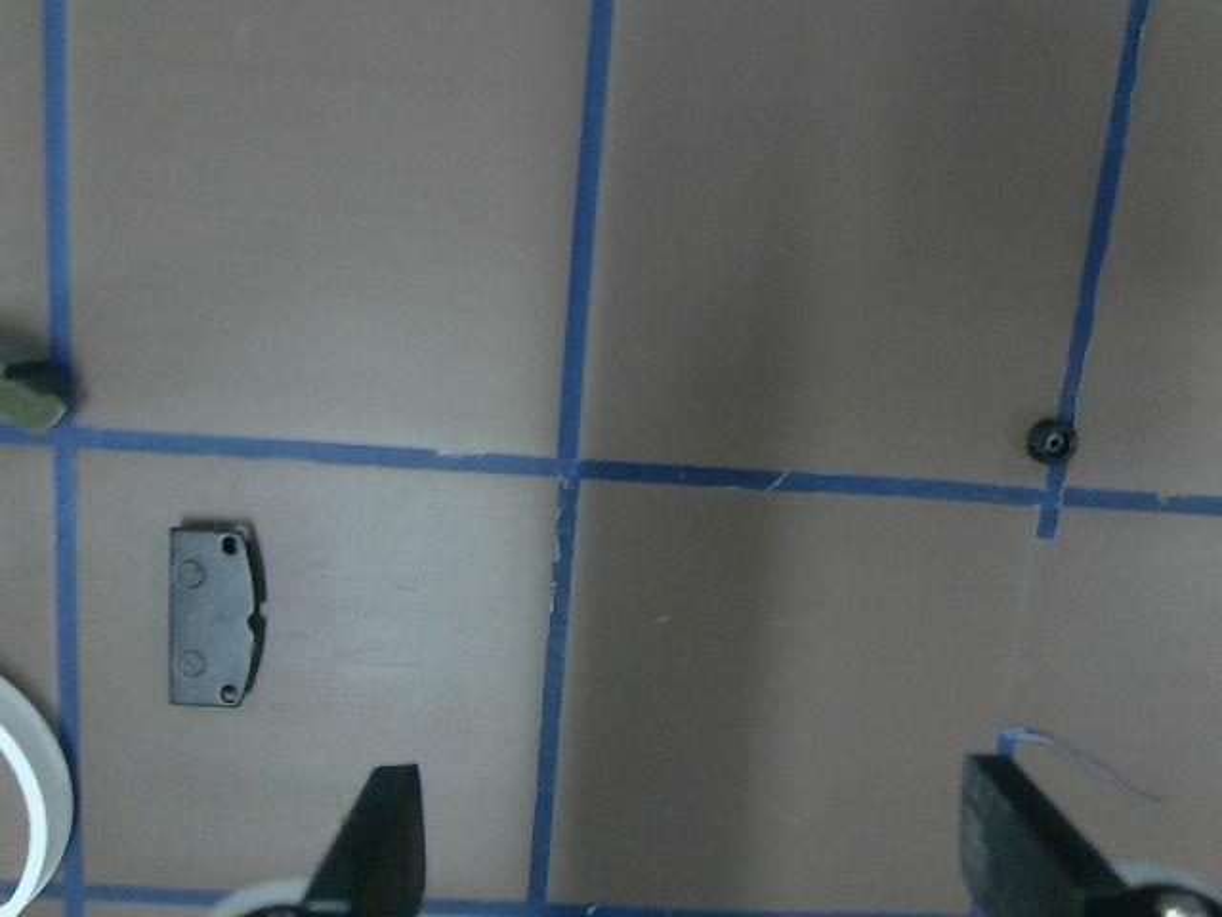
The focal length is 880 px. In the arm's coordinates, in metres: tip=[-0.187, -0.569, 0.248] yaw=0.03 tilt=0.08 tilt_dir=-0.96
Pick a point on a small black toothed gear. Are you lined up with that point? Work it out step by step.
Small black toothed gear: pixel (1054, 438)
Where the gripper would land: (619, 496)
Gap right in the picture ≈ 0.200 m
Gap up in the picture ≈ 0.023 m
Picture right, in the arm's axes = (cos(yaw), sin(yaw)) = (cos(0.03), sin(0.03)) = (1.000, 0.030)
Picture up, in the arm's axes = (-sin(yaw), cos(yaw)) = (-0.030, 1.000)
Move = gap right × picture right + gap up × picture up = 0.200 × (1.000, 0.030) + 0.023 × (-0.030, 1.000) = (0.199, 0.029) m
New position = tip + move = (-0.187, -0.569) + (0.199, 0.029) = (0.012, -0.540) m
Distance to move = √(0.199² + 0.029²) = 0.201 m
Lined up (within 0.02 m)? 0.201 ≥ 0.02, so no
